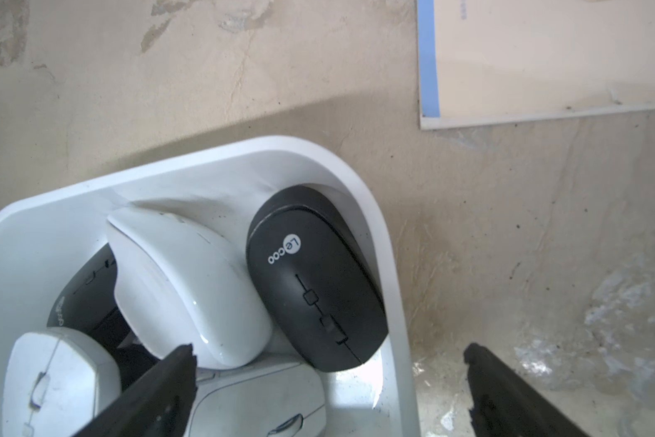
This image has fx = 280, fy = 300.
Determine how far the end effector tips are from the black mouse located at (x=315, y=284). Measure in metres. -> approximately 0.050 metres
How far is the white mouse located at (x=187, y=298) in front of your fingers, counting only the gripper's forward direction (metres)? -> approximately 0.035 metres
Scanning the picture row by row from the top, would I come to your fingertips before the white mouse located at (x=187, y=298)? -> no
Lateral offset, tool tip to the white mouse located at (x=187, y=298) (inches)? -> left 2.6 inches
